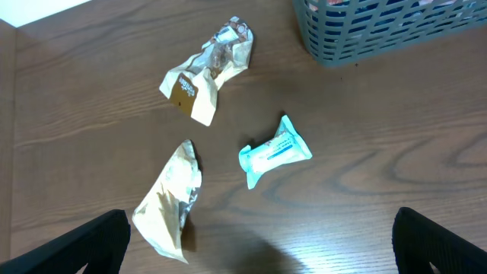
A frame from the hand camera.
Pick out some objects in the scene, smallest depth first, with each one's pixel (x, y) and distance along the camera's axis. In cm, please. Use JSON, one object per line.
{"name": "gray plastic basket", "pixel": [352, 30], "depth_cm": 33.1}
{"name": "light blue candy wrapper", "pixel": [287, 146], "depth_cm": 41.6}
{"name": "crumpled white wrapper", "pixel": [160, 218], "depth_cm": 41.7}
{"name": "crumpled white wrapper", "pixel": [227, 55], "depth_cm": 48.1}

